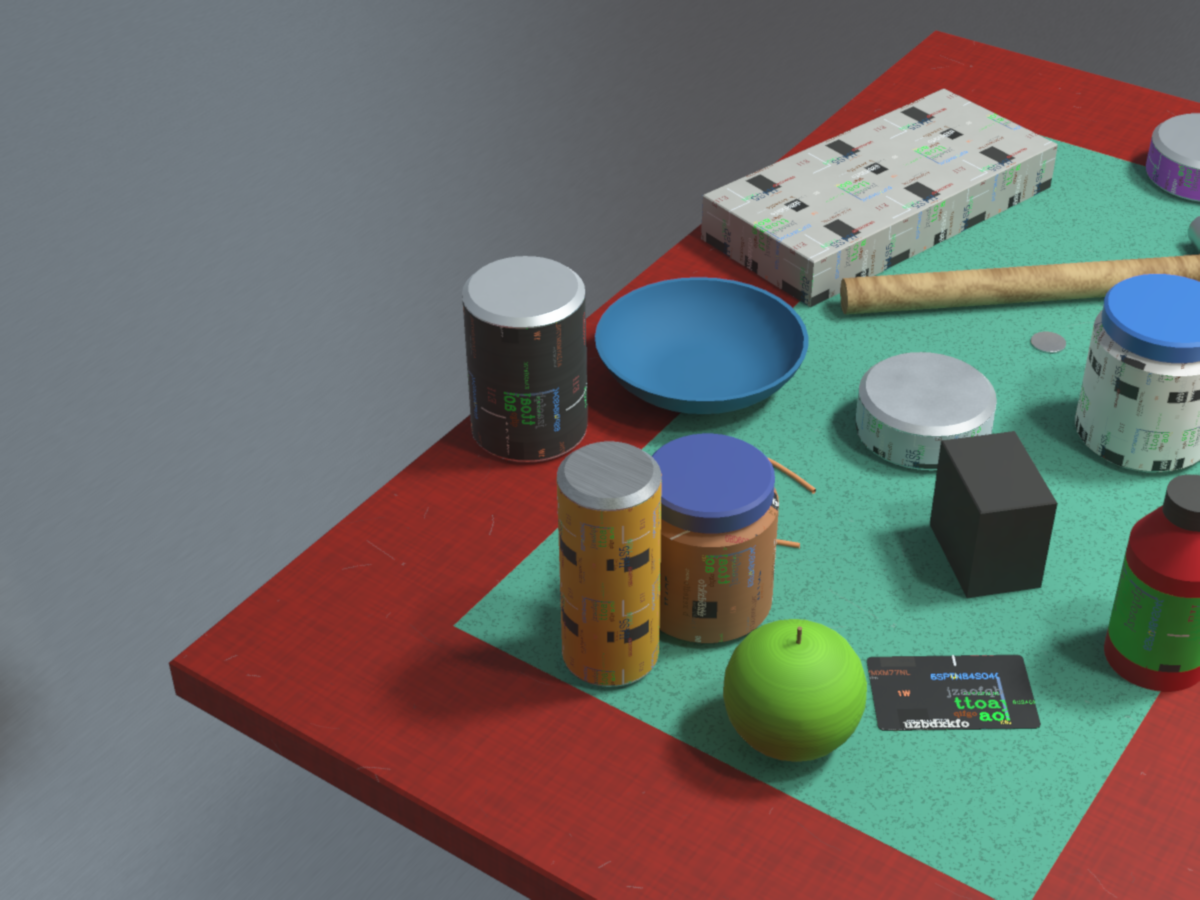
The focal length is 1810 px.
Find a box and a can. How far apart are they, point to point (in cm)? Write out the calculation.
Box: pixel (992, 514), depth ≈ 99.4 cm
Can: pixel (609, 562), depth ≈ 91.9 cm
Gap across the image ≈ 21.1 cm
Depth gap = 99.4 - 91.9 = 7.5 cm
Total distance = sqrt(gap across the image^2 + depth gap^2) = sqrt(21.1^2 + 7.5^2) = 22.4 cm
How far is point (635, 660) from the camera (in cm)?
96.9
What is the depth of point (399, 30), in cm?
316.9
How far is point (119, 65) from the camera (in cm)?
307.6
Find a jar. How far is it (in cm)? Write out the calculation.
Location: (715, 537)
Opposite edges: (713, 434), (722, 641)
Apparent span = sqrt((722 - 713)^2 + (641 - 434)^2) = 207 px
Physical span ≈ 11.4 cm
Depth = focal length * physical span / apparent span = 1810 * 11.4 / 207 = 99.7 cm
